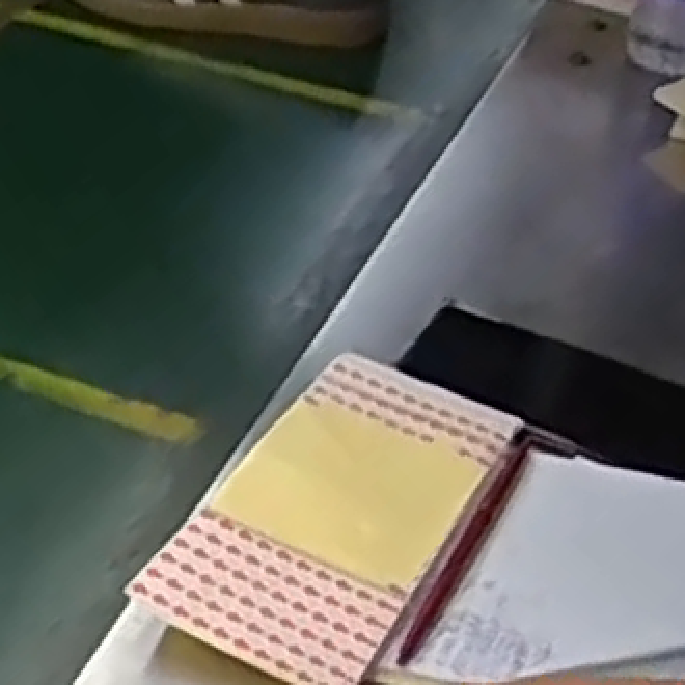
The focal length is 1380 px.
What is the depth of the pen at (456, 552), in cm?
63.0
